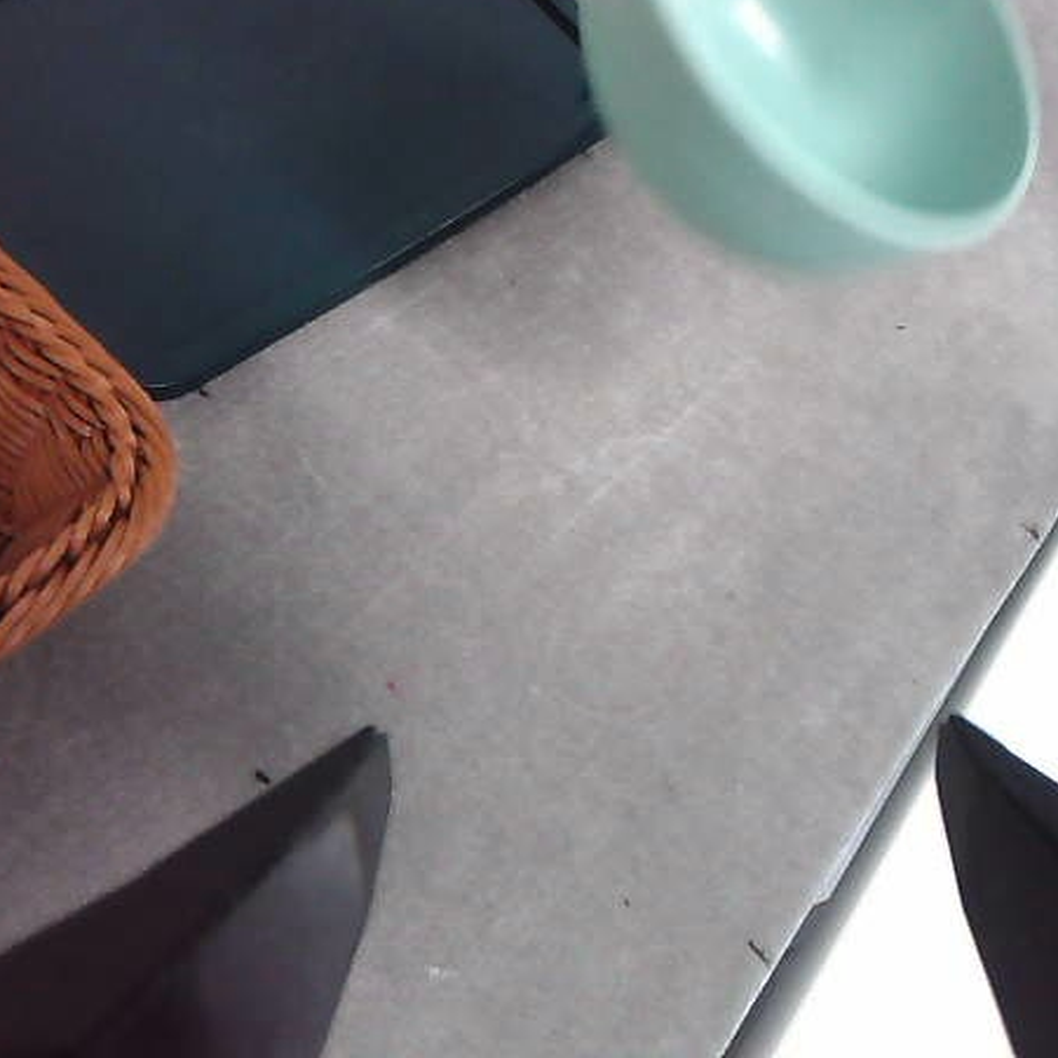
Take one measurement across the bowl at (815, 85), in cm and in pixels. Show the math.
Actual span ≈ 13.7 cm
Opposite edges: (597, 102), (1038, 102)
Span in the image = 1038 - 597 = 441 px
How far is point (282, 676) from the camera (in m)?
0.310
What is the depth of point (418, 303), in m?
0.381
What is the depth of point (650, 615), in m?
0.367
